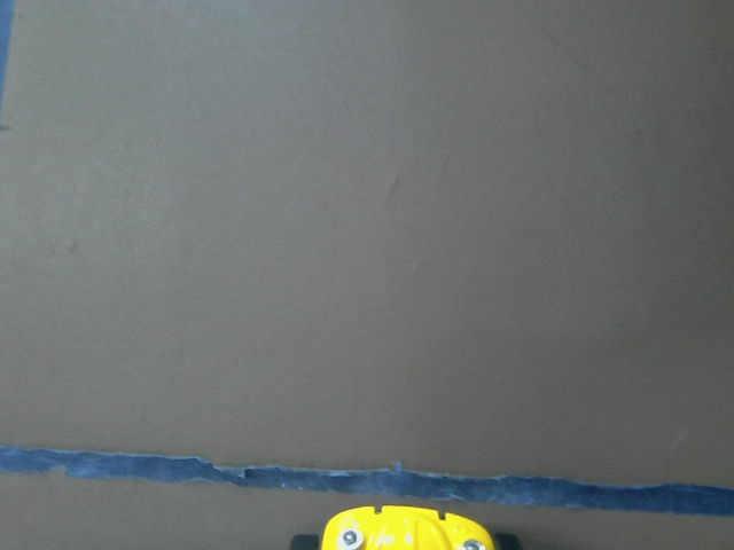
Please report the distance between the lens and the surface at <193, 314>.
approximately 20.2 cm

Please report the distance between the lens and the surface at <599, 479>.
approximately 18.4 cm

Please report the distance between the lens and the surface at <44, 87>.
approximately 22.0 cm

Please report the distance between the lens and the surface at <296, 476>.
approximately 19.1 cm

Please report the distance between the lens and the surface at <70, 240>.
approximately 21.0 cm

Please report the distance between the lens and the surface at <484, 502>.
approximately 18.6 cm

